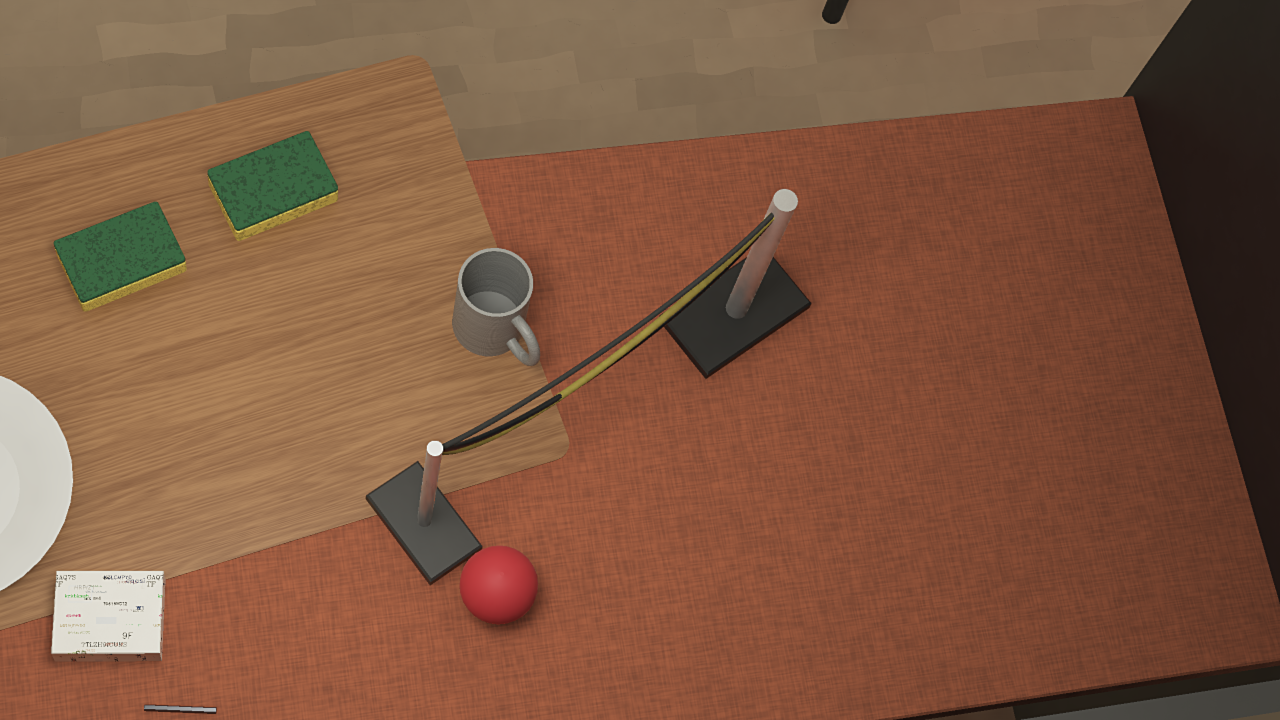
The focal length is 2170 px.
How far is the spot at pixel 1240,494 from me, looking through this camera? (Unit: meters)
2.0 meters

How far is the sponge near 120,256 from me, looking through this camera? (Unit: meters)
1.9 meters

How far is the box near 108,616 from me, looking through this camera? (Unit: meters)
1.8 meters

